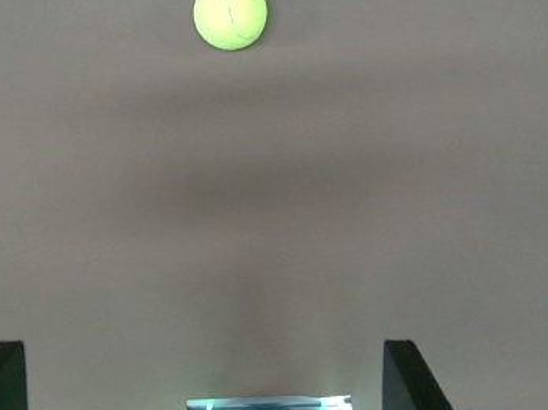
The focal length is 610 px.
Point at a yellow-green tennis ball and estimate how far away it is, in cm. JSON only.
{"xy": [230, 5], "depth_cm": 51.9}
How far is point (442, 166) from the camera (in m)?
0.61
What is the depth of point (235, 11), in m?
0.52
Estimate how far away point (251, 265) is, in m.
0.66
